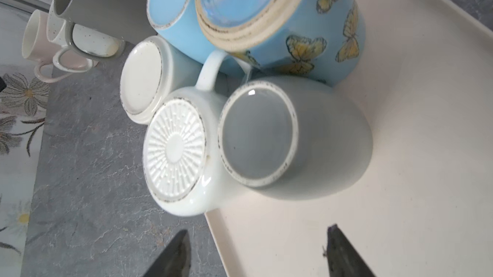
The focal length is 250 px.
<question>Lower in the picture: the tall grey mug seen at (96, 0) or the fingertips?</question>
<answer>the fingertips</answer>
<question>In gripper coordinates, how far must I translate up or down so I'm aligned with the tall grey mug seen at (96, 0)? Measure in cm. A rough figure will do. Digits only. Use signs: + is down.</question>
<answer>-6</answer>
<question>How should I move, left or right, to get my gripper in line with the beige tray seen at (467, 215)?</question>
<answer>right</answer>
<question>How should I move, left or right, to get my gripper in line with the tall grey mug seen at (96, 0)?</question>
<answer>left</answer>
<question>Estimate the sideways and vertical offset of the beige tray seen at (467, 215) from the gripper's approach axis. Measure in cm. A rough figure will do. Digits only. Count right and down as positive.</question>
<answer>[13, 4]</answer>
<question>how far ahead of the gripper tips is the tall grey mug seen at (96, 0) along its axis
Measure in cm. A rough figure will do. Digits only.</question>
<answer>28</answer>
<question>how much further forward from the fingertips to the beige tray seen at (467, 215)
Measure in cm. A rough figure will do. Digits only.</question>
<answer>5</answer>
